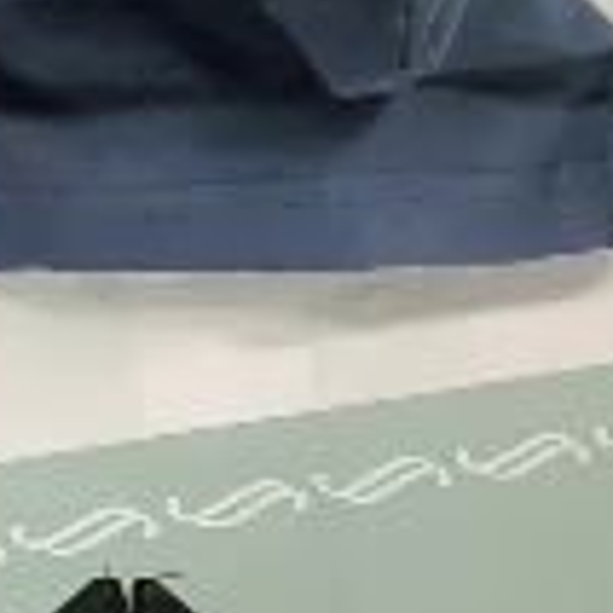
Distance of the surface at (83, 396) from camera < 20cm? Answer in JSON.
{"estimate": false}

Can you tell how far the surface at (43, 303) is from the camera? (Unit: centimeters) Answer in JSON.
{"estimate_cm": 29.0}

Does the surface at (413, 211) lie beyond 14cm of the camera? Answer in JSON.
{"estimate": true}

